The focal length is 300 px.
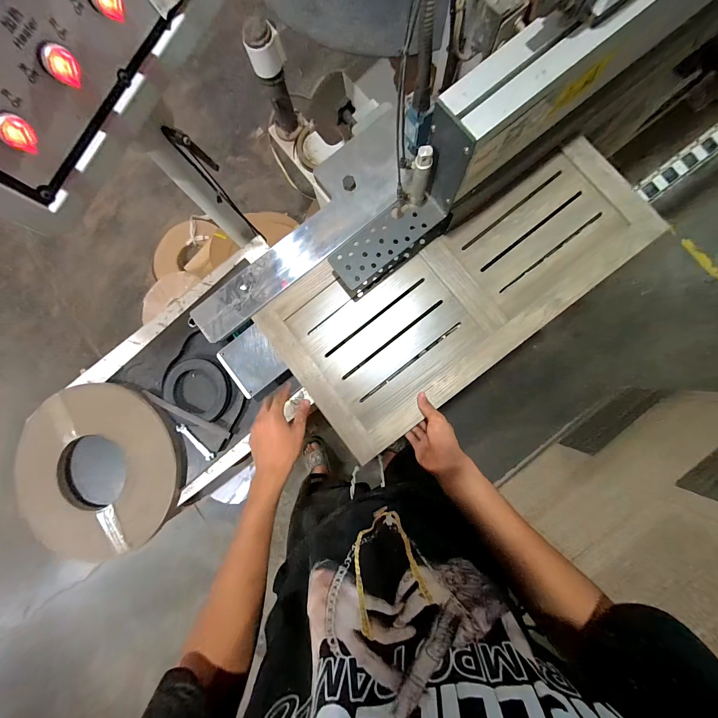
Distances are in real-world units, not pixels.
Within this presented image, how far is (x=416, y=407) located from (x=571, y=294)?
377 millimetres

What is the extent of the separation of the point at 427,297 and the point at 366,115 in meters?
0.434

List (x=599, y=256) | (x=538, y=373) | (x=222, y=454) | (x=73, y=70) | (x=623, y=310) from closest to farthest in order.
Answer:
(x=73, y=70) < (x=599, y=256) < (x=222, y=454) < (x=623, y=310) < (x=538, y=373)

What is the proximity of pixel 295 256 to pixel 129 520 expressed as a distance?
2.329ft

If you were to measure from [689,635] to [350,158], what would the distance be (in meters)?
0.847

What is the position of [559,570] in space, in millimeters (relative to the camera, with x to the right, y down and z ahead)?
(259, 273, 390)

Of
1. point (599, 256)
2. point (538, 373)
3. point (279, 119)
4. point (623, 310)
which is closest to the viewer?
point (599, 256)

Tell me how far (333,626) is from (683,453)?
105.3 centimetres

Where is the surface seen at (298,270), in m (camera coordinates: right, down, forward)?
(-0.128, -0.187, 0.638)

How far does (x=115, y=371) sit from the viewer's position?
744 millimetres

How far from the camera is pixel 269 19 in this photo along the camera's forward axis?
73.1 centimetres

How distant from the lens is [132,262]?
1.831 m

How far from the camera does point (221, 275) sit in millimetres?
745

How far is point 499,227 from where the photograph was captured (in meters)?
0.620

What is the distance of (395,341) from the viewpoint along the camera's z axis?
0.631 m

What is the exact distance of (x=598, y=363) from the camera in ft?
4.473

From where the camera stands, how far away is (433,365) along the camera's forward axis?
2.022ft

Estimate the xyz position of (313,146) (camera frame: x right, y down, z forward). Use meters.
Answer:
(-0.153, -0.717, 1.017)

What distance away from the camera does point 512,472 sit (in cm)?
143.8

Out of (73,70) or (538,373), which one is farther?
(538,373)

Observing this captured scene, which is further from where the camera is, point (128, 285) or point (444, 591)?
point (128, 285)

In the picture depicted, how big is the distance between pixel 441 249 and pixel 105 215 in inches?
76.64

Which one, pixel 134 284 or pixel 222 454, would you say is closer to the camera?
pixel 222 454
